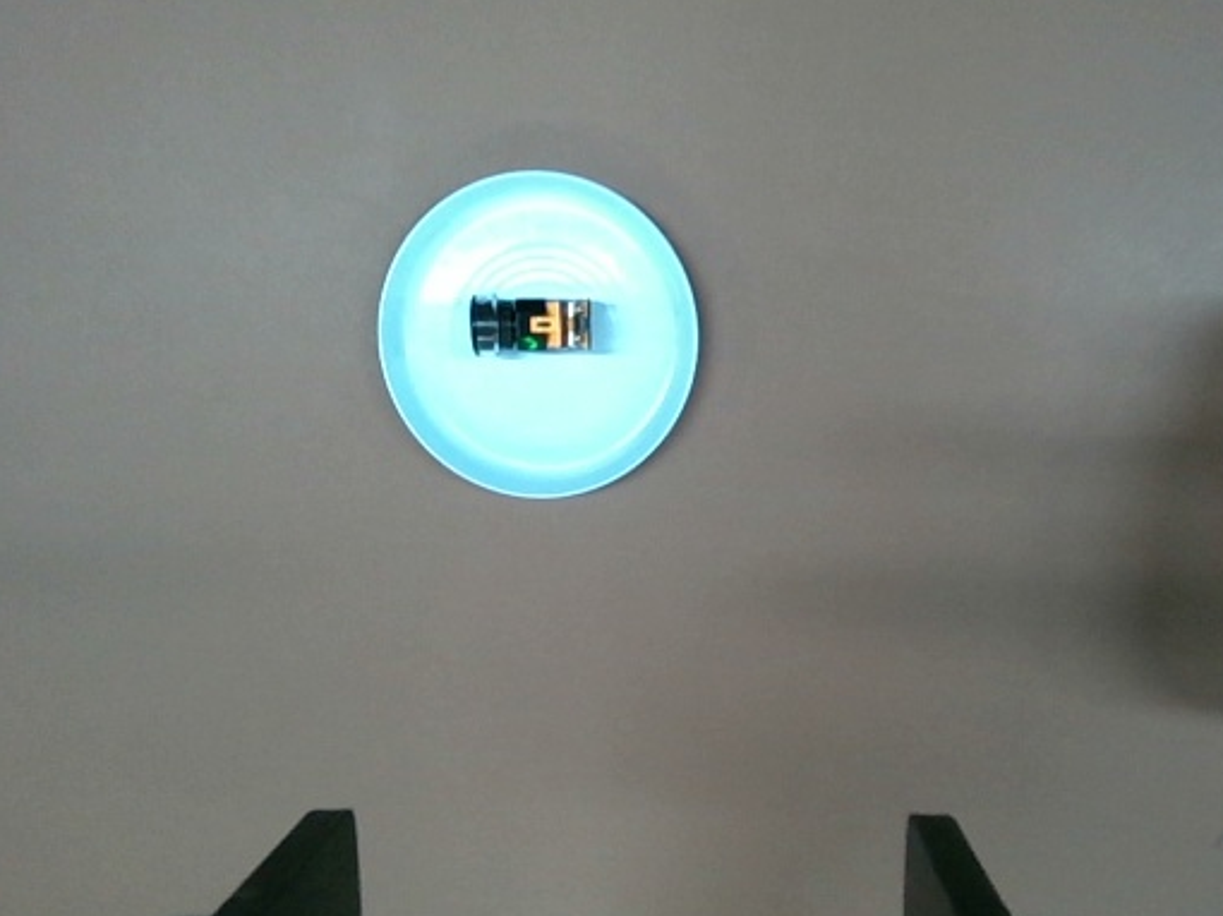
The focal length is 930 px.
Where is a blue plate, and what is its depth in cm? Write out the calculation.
Pixel: (535, 425)
Edge pixels: (538, 171), (538, 497)
Apparent span = 497 − 171 = 326 px
Real span ≈ 18.6 cm
Depth = focal length × real span / apparent span = 930 × 18.6 / 326 = 53.1 cm
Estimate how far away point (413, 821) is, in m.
0.614
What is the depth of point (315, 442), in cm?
56.8
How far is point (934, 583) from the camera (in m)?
0.573
